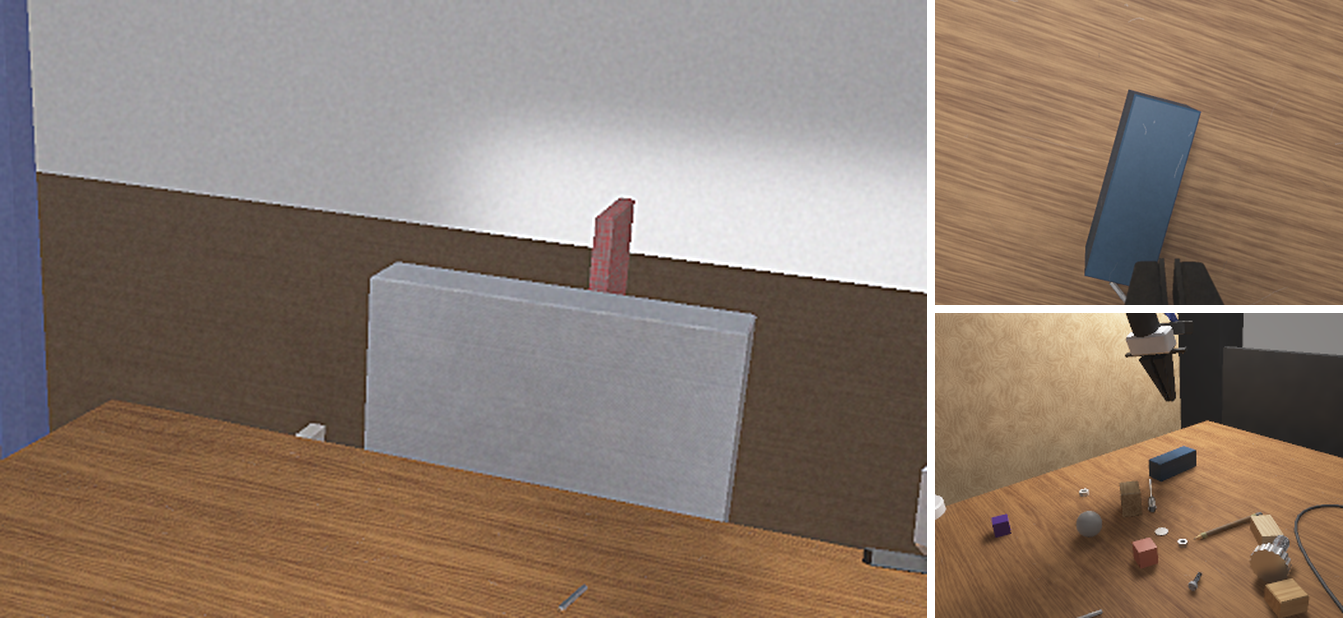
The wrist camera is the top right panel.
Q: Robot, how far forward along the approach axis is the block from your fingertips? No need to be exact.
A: 10 centimetres
